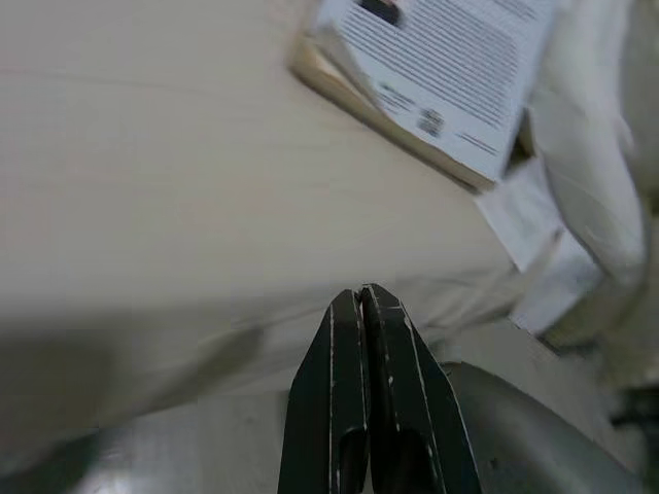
From the lens, the spot at pixel <323, 325> is about 85 millimetres away.
Seen from the camera, the spot at pixel <325, 324> lies at a depth of 85 millimetres.
The estimated depth of the spot at pixel <360, 382> from the camera is 73 millimetres.
Relative to the camera, the spot at pixel <315, 385> sits at a depth of 73 millimetres.
